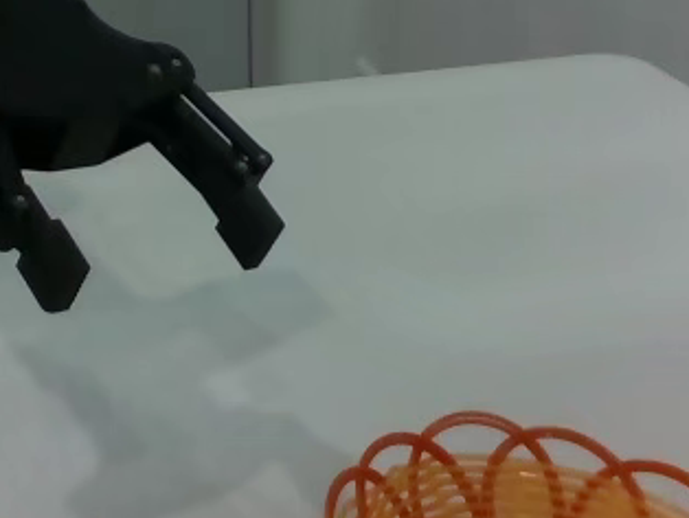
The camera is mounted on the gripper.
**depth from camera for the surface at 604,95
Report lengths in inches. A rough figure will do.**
33 inches

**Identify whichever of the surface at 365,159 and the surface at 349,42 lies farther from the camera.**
The surface at 349,42

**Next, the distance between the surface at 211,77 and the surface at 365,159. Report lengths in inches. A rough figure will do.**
55 inches

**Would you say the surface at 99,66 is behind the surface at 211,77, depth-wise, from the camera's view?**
No

